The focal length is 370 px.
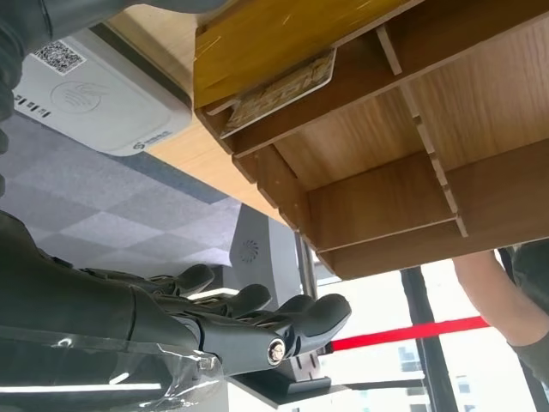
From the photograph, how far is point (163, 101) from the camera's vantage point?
25.0 cm

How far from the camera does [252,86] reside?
0.191 m

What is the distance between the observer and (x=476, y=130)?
0.248 metres

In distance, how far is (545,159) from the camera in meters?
0.244

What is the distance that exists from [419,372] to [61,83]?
3.711 meters

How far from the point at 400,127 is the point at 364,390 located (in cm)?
372.6

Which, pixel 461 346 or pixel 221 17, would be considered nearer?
pixel 221 17

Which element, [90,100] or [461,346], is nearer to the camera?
[90,100]

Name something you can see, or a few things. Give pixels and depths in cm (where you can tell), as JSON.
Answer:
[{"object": "patterned card", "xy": [280, 89]}, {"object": "white card reader", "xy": [101, 99], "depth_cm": 23.7}, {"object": "tray", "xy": [438, 136]}]

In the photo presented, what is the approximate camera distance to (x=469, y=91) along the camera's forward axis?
23.0 cm

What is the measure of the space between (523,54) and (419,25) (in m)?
0.073

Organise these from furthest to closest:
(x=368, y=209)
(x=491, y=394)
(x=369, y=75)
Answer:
(x=491, y=394) > (x=368, y=209) > (x=369, y=75)

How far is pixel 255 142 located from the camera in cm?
21.8

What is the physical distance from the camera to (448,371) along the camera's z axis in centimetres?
319.6

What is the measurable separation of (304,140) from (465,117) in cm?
10.4

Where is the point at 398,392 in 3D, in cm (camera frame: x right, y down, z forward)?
(109.6, 165.8, 330.7)

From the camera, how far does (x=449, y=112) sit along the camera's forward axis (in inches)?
9.49

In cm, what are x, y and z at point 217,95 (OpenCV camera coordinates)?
(-3.2, -6.0, 20.1)
